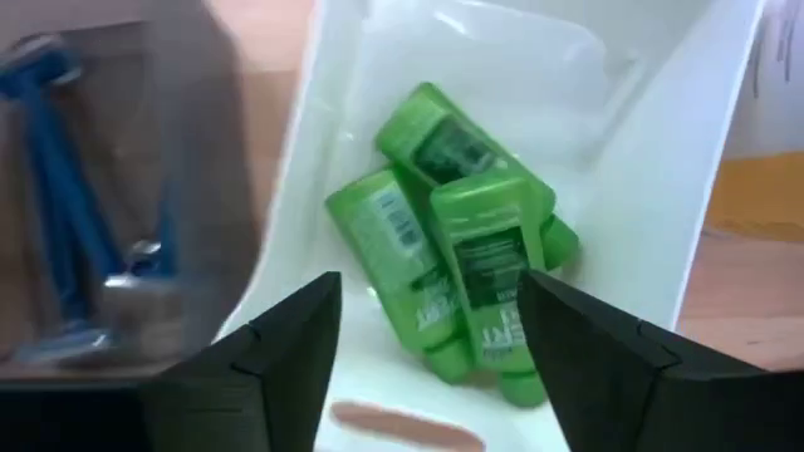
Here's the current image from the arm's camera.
L/R offset to the small green bottle at (x=372, y=211) from the tips (mm)? Count right as positive.
Answer: -22
Find the left/right offset of the white bin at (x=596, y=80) relative to the tips of the gripper. [mm] Count right as positive.
Answer: 81
Forward distance along the gripper's pointing direction, fingertips to the small green bottle at (x=372, y=211) (mm)?
Answer: 65
